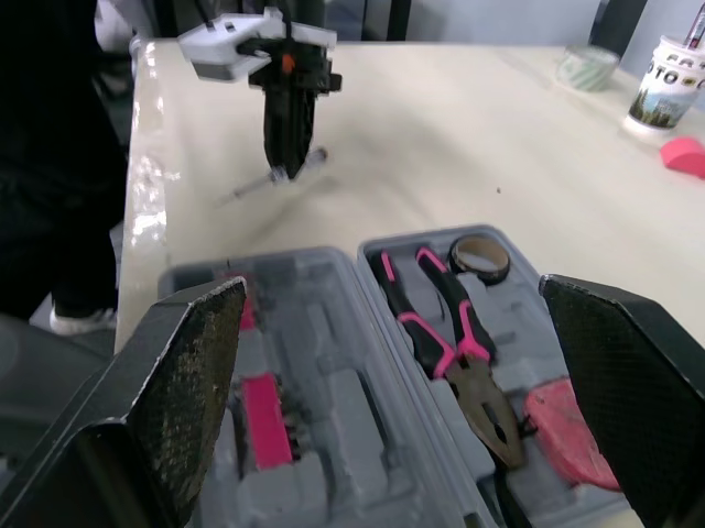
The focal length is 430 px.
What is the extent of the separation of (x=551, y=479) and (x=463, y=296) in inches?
4.37

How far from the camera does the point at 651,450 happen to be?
0.213 feet

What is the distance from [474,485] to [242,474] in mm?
105

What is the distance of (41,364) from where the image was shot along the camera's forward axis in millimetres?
337

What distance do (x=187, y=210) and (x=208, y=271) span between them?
109 millimetres

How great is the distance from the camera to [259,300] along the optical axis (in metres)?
0.271

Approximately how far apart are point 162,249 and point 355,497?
22.4 cm

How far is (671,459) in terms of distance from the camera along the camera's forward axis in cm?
6.1

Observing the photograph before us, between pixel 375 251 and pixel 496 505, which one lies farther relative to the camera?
pixel 375 251

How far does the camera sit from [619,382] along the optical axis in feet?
0.235

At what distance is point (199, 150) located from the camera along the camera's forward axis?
427mm

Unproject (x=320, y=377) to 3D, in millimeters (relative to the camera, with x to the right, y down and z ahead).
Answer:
(-17, 63, 234)

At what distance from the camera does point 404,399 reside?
0.222m

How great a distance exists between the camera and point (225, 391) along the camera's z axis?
8.5cm

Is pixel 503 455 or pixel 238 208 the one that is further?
pixel 238 208

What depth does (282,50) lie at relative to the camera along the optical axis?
270 mm

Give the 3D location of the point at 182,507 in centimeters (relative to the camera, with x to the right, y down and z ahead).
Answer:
(-2.6, 3.7, 6.5)

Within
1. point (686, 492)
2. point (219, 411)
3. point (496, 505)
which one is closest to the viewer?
point (686, 492)

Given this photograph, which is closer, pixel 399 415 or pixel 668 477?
pixel 668 477

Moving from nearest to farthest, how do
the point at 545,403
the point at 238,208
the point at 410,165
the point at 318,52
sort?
the point at 545,403, the point at 318,52, the point at 238,208, the point at 410,165

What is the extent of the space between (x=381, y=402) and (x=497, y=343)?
0.085 meters

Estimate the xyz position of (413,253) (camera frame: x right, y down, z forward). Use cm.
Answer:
(4.5, -0.6, 31.0)

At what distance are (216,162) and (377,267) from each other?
0.216 meters
